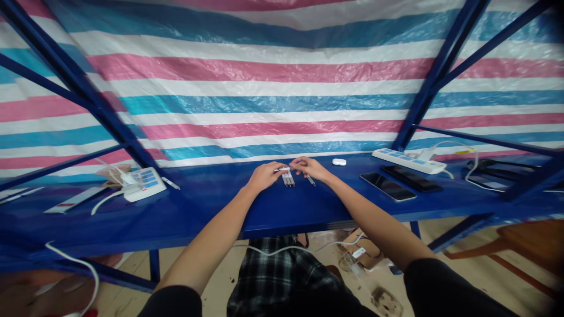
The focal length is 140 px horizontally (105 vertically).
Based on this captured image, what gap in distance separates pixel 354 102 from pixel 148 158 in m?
0.93

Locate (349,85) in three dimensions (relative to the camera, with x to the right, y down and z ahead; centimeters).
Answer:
(26.2, -38.0, 53.7)

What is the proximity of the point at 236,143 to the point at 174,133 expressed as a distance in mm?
255

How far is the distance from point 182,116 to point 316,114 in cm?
52.8

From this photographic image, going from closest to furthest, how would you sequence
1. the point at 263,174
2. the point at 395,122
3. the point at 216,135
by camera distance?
the point at 263,174 → the point at 216,135 → the point at 395,122

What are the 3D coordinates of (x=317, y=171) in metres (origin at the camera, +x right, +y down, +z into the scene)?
(0.101, 0.047, 0.393)

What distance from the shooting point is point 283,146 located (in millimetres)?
658

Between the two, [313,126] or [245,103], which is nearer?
[245,103]

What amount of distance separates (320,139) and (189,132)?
1.904 feet

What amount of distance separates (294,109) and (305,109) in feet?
0.16

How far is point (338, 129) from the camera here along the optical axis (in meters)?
0.66

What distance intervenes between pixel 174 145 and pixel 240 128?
0.30 meters

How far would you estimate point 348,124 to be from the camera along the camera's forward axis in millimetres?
641

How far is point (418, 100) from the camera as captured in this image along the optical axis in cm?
53.4

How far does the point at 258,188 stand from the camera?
37.9cm

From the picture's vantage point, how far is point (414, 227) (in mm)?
657

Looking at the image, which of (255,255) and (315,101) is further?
(315,101)

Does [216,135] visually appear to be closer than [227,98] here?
No

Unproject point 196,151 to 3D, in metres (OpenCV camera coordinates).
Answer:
(-0.392, -0.046, 0.635)

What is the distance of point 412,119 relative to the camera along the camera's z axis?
583mm

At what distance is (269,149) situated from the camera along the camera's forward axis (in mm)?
648

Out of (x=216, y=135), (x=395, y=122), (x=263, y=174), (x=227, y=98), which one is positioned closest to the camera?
(x=263, y=174)

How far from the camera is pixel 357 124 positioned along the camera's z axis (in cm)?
64.2
